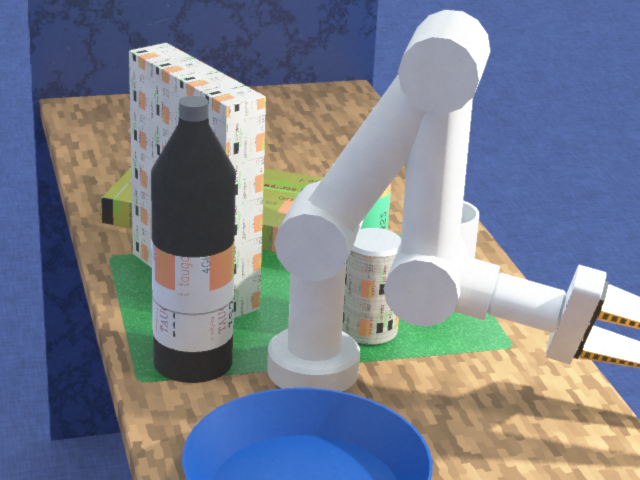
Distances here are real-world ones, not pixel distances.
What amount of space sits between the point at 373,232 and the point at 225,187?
228 millimetres

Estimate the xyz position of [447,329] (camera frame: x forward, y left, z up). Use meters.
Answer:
(1.680, -0.149, -0.105)

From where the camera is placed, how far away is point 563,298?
1466mm

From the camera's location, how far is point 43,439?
2550 millimetres

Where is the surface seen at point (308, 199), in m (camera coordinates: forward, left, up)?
(1.480, 0.012, 0.042)

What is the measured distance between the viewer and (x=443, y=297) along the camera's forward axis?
1.46 meters

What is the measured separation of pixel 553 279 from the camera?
3.16 m

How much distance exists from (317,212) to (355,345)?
192mm

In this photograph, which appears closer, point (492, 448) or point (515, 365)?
point (492, 448)

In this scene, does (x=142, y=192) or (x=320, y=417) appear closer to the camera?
(x=320, y=417)

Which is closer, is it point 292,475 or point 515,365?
point 292,475

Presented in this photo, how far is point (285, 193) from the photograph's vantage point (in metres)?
1.90

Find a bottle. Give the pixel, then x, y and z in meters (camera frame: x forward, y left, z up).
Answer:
(193, 250), at (1.481, 0.131, -0.011)

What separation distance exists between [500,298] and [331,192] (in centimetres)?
20.5

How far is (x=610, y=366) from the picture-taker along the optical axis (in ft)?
9.35

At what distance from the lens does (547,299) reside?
1.46 meters

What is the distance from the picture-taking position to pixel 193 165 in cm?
144.9

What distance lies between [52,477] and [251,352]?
0.96m
